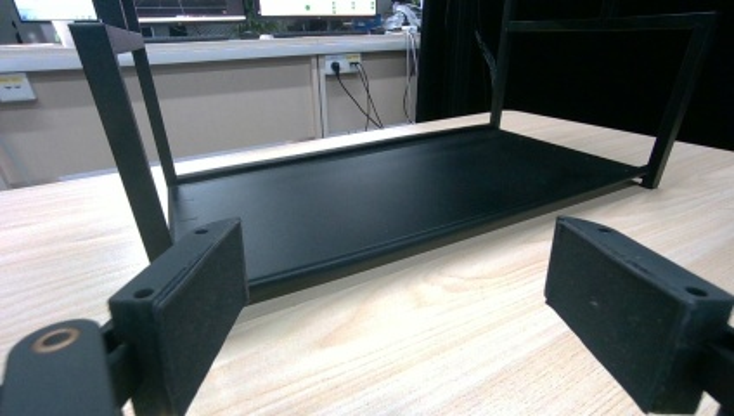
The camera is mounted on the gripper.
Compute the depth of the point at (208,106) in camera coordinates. 143 cm or so.
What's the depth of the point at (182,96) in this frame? 137 cm.
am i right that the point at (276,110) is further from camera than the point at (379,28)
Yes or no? No.
